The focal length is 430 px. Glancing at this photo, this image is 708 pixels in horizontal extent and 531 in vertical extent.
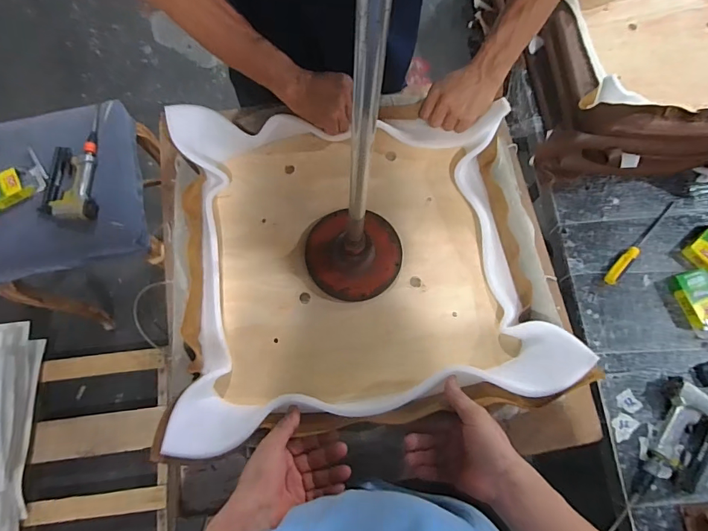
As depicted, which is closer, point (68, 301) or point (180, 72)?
point (68, 301)

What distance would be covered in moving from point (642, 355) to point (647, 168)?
0.464 metres

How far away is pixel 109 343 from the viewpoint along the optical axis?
167.4 centimetres

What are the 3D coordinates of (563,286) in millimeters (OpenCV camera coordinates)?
(507, 52, 1039)

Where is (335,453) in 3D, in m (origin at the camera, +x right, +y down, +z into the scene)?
(-0.023, 0.233, 0.533)

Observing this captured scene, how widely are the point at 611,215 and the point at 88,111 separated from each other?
138.7 cm

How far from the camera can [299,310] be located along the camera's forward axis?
2.099 feet

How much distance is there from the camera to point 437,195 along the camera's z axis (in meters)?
0.700

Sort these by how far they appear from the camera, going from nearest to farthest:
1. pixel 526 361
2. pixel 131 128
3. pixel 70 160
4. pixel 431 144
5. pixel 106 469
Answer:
pixel 526 361, pixel 431 144, pixel 70 160, pixel 131 128, pixel 106 469

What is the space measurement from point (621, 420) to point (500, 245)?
1.827ft

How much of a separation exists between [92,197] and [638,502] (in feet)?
4.630

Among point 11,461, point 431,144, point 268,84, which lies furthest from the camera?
point 11,461

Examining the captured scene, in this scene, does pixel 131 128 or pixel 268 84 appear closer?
pixel 268 84

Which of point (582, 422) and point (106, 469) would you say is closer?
point (582, 422)

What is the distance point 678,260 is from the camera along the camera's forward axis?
39.80 inches

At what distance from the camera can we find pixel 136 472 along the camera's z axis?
1649 mm

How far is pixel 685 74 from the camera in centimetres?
97.6

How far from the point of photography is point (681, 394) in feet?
2.955

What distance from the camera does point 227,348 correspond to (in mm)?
629

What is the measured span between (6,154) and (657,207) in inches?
65.71

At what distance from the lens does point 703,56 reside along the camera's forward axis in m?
0.959

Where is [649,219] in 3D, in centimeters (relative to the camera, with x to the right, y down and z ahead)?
(72.9, -11.4, 106.1)

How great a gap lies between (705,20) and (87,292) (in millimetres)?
2109
